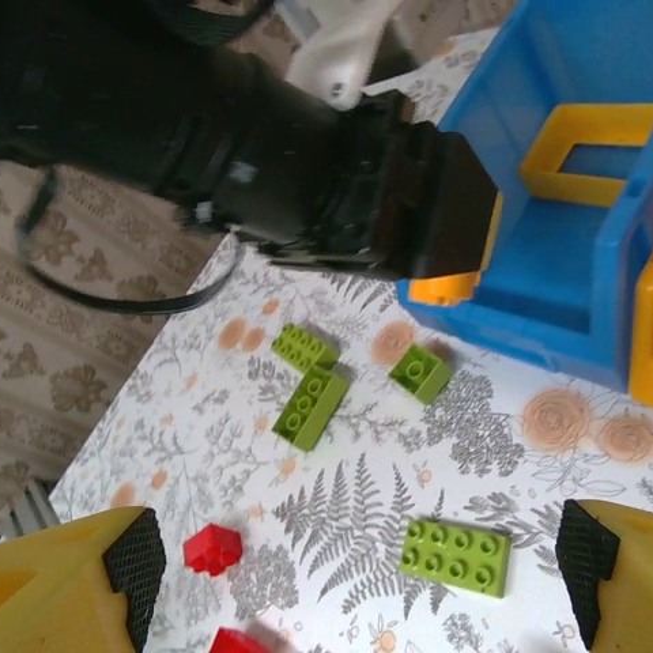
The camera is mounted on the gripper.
Question: Hey, can you tell me if the green brick @ (x=465, y=558) is narrower than 0.02 m?
A) No
B) Yes
Answer: A)

Question: Is the smaller green lego @ (x=421, y=373) less than 0.01 m wide?
A) No
B) Yes
Answer: A)

Question: With the smaller green lego @ (x=421, y=373) as the reference, is the green brick @ (x=465, y=558) down or up on screen?
A) down
B) up
Answer: A)

